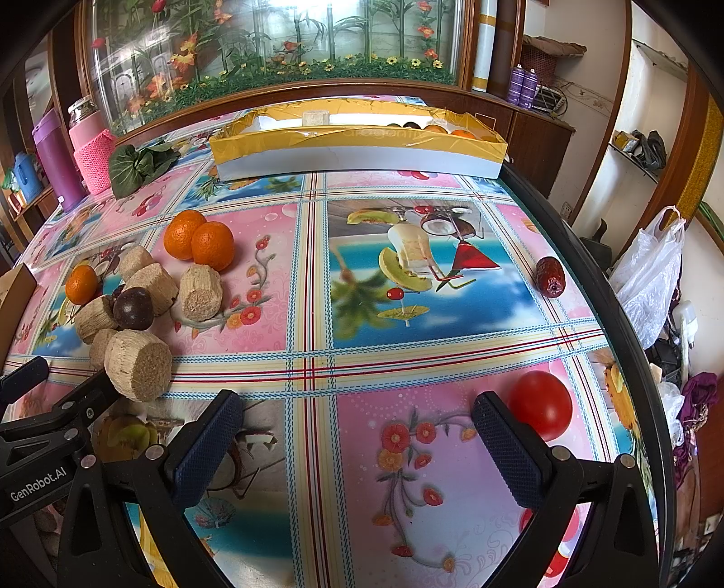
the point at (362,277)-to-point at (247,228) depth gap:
2.9 cm
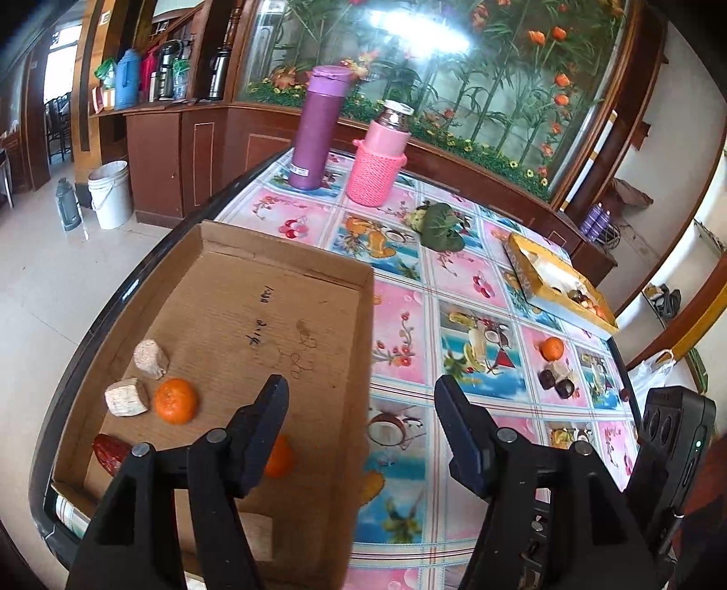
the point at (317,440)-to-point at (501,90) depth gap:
73.2 cm
